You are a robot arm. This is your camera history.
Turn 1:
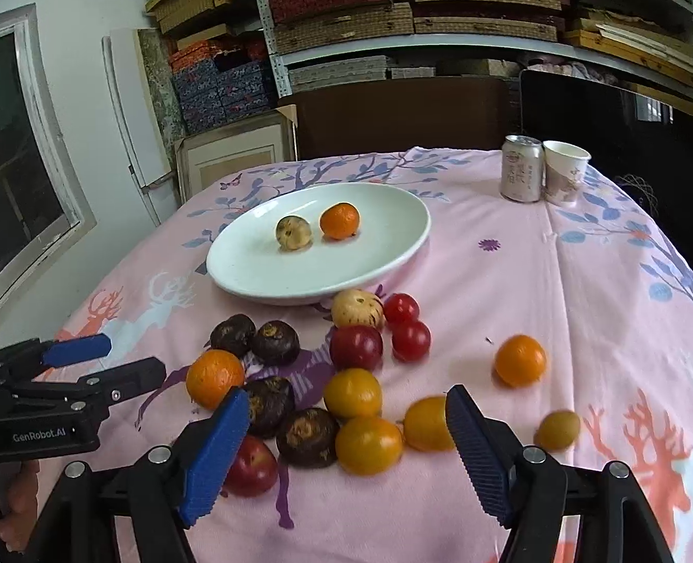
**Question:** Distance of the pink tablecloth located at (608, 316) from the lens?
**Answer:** 215 mm

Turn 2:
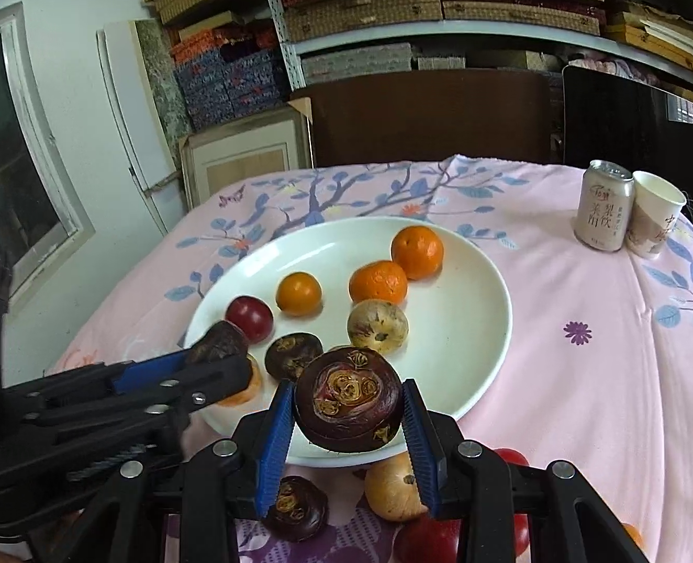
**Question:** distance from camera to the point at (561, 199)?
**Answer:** 366 mm

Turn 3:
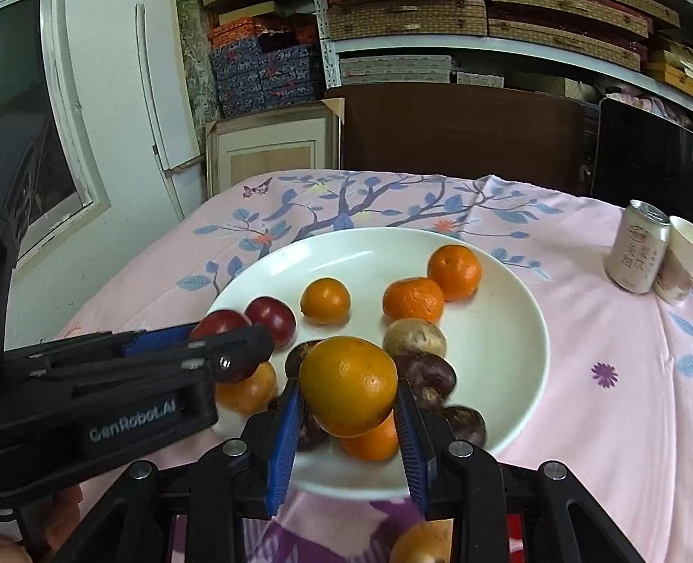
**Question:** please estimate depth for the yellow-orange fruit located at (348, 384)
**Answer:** 103 mm

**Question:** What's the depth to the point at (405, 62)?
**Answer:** 915 mm

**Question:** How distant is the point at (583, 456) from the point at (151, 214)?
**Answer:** 1472 mm

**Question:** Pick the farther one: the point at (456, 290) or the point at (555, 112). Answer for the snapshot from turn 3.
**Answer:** the point at (555, 112)

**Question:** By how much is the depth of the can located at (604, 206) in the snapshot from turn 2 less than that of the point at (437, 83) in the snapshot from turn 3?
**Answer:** 630 mm

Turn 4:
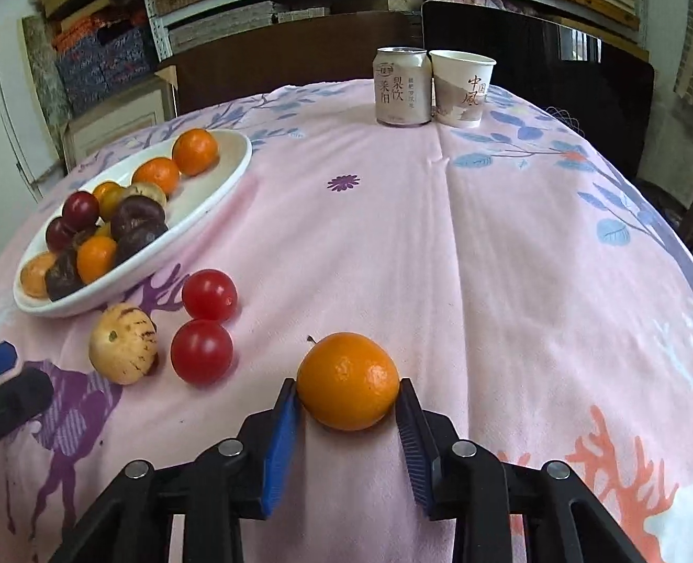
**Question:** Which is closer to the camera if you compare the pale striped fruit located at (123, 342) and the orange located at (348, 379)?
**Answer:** the orange

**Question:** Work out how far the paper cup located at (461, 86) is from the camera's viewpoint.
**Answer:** 276 mm

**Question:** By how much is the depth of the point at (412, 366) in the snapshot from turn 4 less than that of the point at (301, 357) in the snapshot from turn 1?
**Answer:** 120 mm

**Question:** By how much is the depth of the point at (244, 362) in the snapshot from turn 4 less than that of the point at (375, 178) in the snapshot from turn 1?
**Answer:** 395 mm

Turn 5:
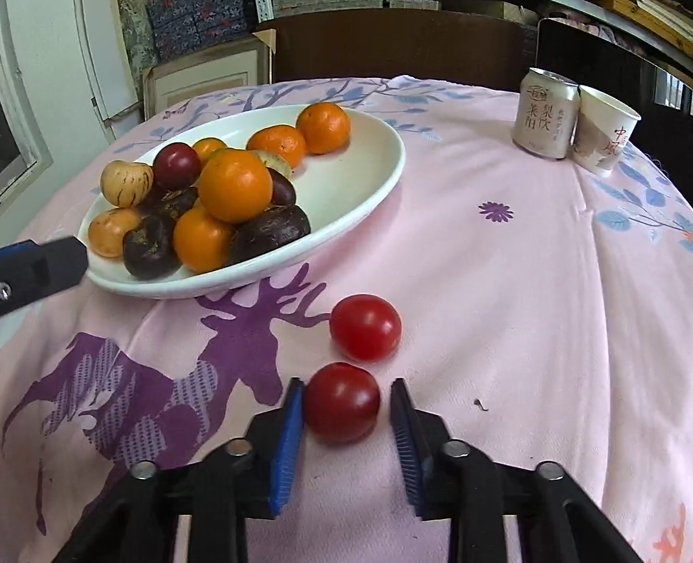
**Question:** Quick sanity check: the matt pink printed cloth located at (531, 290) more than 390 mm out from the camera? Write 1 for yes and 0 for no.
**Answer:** 0

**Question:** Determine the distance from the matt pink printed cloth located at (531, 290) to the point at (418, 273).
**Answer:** 66 mm

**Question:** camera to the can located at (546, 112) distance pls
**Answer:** 238 mm

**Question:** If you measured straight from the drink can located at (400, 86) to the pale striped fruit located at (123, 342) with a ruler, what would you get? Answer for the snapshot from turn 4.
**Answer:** 330 mm

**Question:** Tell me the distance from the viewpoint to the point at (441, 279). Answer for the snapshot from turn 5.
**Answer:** 170 mm

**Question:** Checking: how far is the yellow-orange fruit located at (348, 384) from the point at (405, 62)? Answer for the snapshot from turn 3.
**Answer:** 1153 mm

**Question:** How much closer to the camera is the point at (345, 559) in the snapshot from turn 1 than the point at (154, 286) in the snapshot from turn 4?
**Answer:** 59 mm

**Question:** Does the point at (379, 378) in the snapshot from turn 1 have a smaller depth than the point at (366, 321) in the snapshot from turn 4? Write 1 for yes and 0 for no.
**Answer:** 0

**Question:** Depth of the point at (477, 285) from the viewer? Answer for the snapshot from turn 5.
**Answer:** 164 mm

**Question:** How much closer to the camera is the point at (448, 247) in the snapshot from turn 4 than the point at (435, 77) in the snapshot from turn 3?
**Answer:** 729 mm

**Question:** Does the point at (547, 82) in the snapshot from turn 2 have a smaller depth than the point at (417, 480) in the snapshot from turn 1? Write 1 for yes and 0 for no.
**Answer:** 0

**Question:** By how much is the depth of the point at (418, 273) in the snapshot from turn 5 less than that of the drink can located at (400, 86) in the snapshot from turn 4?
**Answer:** 119 mm

